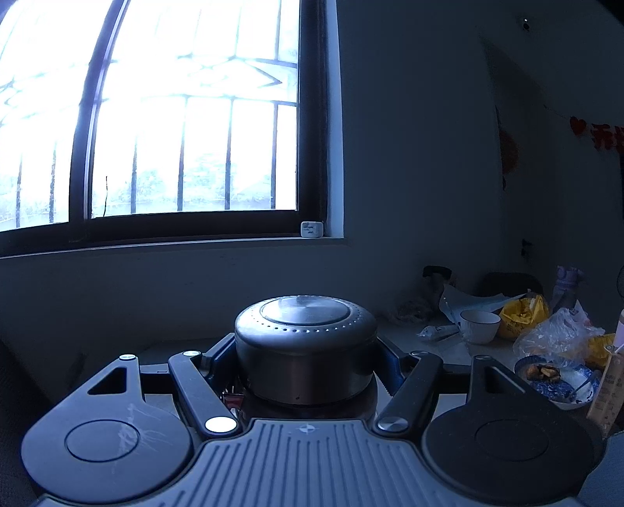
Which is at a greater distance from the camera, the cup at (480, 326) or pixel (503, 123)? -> pixel (503, 123)
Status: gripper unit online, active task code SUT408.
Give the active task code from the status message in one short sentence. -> The active task code is SUT408.
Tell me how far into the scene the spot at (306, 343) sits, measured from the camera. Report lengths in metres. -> 0.094 meters
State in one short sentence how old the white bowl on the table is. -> The photo can't show how old the white bowl is.
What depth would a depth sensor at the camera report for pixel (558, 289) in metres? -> 0.695 meters
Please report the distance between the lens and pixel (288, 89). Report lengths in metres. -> 0.823 meters
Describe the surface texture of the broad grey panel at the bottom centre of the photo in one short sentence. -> It has parallel raised ridges running along it.
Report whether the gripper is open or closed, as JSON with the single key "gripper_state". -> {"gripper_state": "closed"}
